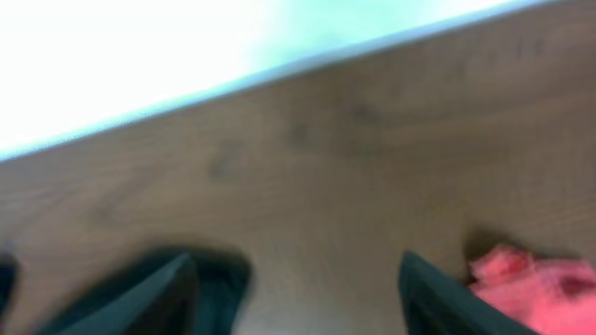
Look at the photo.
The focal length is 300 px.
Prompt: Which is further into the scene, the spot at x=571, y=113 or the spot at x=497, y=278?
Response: The spot at x=571, y=113.

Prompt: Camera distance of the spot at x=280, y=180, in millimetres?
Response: 313 mm.

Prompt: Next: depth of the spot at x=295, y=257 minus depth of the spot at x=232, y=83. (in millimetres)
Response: -56 mm.

